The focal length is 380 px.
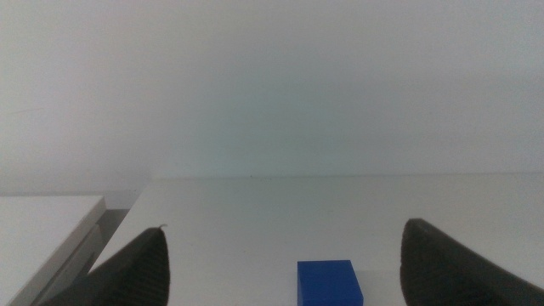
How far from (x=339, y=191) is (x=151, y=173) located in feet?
1.04

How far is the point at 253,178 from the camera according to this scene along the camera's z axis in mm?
657

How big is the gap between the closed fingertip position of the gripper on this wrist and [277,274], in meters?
0.32

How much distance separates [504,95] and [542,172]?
16.0 centimetres

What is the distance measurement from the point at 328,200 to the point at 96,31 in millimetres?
424

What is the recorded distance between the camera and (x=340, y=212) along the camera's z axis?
54.6 centimetres

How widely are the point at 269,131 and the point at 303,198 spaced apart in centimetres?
12.4

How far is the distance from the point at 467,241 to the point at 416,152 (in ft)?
0.65

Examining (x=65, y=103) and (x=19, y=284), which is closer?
(x=19, y=284)

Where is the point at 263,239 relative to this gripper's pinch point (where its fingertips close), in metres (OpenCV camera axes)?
(-0.015, 0.078, 0.370)

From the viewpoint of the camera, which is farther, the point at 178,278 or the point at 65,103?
the point at 65,103

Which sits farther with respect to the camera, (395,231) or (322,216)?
(322,216)

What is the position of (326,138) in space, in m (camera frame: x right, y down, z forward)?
(0.090, -0.023, 0.630)

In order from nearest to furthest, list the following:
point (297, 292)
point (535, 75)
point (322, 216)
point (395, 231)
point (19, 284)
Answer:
point (297, 292) < point (19, 284) < point (395, 231) < point (322, 216) < point (535, 75)

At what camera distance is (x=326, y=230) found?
503 mm

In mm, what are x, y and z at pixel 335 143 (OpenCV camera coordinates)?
(104, -16, 632)

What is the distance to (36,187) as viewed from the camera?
2.189ft

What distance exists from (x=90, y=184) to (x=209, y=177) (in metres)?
0.21

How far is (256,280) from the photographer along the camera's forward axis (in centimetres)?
41.9

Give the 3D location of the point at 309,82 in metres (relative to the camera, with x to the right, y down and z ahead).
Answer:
(0.059, -0.110, 0.594)

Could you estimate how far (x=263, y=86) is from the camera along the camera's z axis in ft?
1.96

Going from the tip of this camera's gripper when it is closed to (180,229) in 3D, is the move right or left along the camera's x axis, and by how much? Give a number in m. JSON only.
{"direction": "left", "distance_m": 0.125}

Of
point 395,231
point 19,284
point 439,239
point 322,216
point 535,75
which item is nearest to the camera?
point 439,239

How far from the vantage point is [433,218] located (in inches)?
20.67

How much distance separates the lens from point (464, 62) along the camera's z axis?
22.91 inches

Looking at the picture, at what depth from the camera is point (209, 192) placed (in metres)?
0.61

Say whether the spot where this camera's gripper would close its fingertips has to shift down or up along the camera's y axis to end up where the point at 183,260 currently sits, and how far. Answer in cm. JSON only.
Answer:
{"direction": "down", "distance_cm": 9.5}
